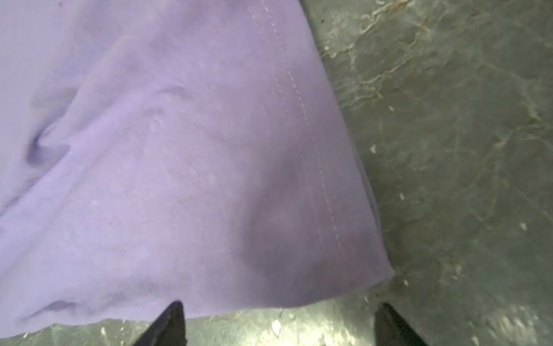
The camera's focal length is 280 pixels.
Query: Could you check if the spot at pixel x=48, y=172 is closer to the camera than 0.1 metres? (yes/no)
Result: No
Query: For this image, determine the depth of the spot at pixel x=23, y=217. Measure in m.
Result: 0.163
Query: If you measured straight from the spot at pixel x=239, y=300 to the spot at pixel x=23, y=217 with a ruler, what would you get in m?
Result: 0.135
Query: Q: distance between the spot at pixel x=48, y=172 and the spot at pixel x=507, y=207 in m?
Result: 0.209
Query: how about the spot at pixel x=507, y=207, is it farther than 0.07 metres from the camera
(yes/no)
Result: Yes
Query: Please tell me whether the spot at pixel x=42, y=235 or the spot at pixel x=239, y=300 is farther from the camera.
Result: spot at pixel x=42, y=235
Query: Distance of the spot at pixel x=355, y=247 from the lens in m?
Result: 0.112
Query: What's the z-distance of the spot at pixel x=60, y=297 from the camera in m?
Result: 0.164
